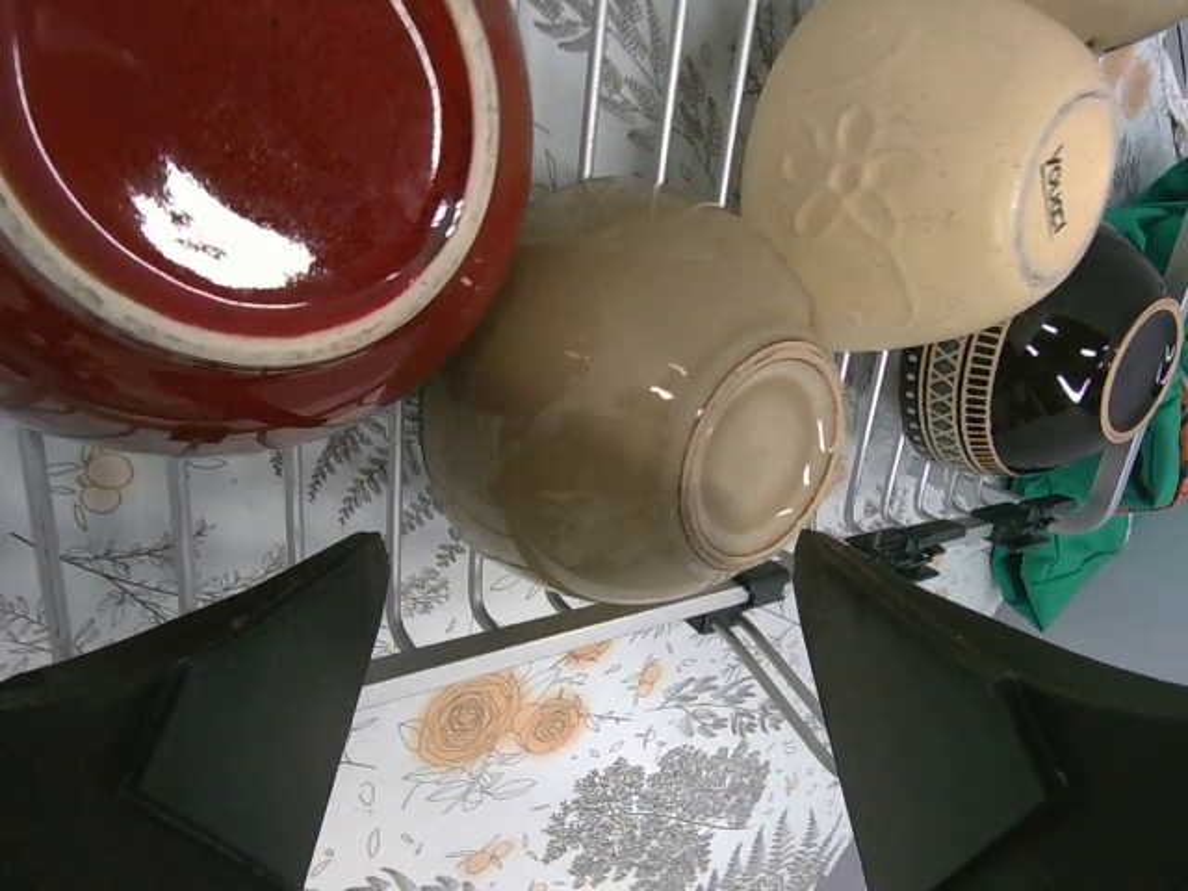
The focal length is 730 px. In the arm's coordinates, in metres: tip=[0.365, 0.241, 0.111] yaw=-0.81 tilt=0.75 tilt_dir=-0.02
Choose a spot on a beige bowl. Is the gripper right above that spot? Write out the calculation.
Beige bowl: pixel (633, 427)
Going straight down, the gripper lands at: (569, 533)
Offset right in the picture ~ 0.010 m
Offset up in the picture ~ 0.024 m
Picture right, in the arm's axes = (cos(yaw), sin(yaw)) = (cos(-0.81), sin(-0.81)) = (0.689, -0.724)
Picture up, in the arm's axes = (-sin(yaw), cos(yaw)) = (0.724, 0.689)
Move = offset right * picture right + offset up * picture up = 0.010 * (0.689, -0.724) + 0.024 * (0.724, 0.689) = (0.024, 0.009) m
Goal = tip + move = (0.365, 0.241) + (0.024, 0.009) = (0.389, 0.250) m
Distance to move = sqrt(0.024**2 + 0.009**2) = 0.026 m
Lined up (within 0.02 m)? 0.026 >= 0.02, so no
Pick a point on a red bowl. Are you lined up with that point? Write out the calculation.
Red bowl: pixel (262, 195)
Going straight down, the gripper lands at: (569, 533)
Offset right in the picture ~ -0.055 m
Offset up in the picture ~ 0.069 m
Picture right, in the arm's axes = (cos(yaw), sin(yaw)) = (cos(-0.81), sin(-0.81)) = (0.689, -0.724)
Picture up, in the arm's axes = (-sin(yaw), cos(yaw)) = (0.724, 0.689)
Move = offset right * picture right + offset up * picture up = -0.055 * (0.689, -0.724) + 0.069 * (0.724, 0.689) = (0.012, 0.087) m
Goal = tip + move = (0.365, 0.241) + (0.012, 0.087) = (0.377, 0.328) m
Distance to move = sqrt(0.012**2 + 0.087**2) = 0.088 m
Lined up (within 0.02 m)? 0.088 >= 0.02, so no
